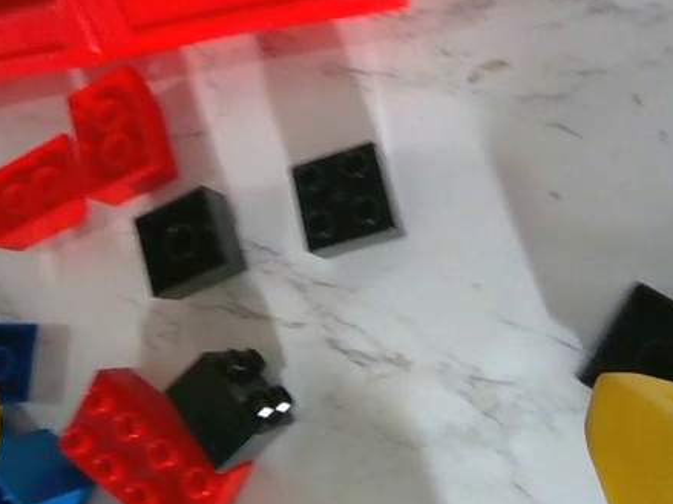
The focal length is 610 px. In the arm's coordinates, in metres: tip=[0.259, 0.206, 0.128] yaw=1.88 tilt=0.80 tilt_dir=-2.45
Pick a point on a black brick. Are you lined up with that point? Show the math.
Black brick: at (235, 399)
Spot straight below the gripper: (421, 380)
Gap right in the image ≈ -0.052 m
Gap up in the image ≈ -0.005 m
Image right, in the arm's axes = (cos(yaw), sin(yaw)) = (cos(1.88), sin(1.88)) = (-0.304, 0.953)
Image up, in the arm's axes = (-sin(yaw), cos(yaw)) = (-0.953, -0.304)
Move = gap right × image right + gap up × image up = -0.052 × (-0.304, 0.953) + (-0.005) × (-0.953, -0.304) = (0.021, -0.048) m
Goal = tip + move = (0.259, 0.206) + (0.021, -0.048) = (0.280, 0.158) m
Distance to move = √(0.021² + (-0.048)²) = 0.052 m
Lined up (within 0.02 m)? 0.052 ≥ 0.02, so no
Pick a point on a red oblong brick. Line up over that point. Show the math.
Red oblong brick: at (151, 464)
Spot straight below the gripper: (421, 380)
Gap right in the image ≈ -0.086 m
Gap up in the image ≈ -0.027 m
Image right, in the arm's axes = (cos(yaw), sin(yaw)) = (cos(1.88), sin(1.88)) = (-0.304, 0.953)
Image up, in the arm's axes = (-sin(yaw), cos(yaw)) = (-0.953, -0.304)
Move = gap right × image right + gap up × image up = -0.086 × (-0.304, 0.953) + (-0.027) × (-0.953, -0.304) = (0.052, -0.074) m
Goal = tip + move = (0.259, 0.206) + (0.052, -0.074) = (0.311, 0.132) m
Distance to move = √(0.052² + (-0.074)²) = 0.090 m
Already lined up (within 0.02 m)? 0.090 ≥ 0.02, so no
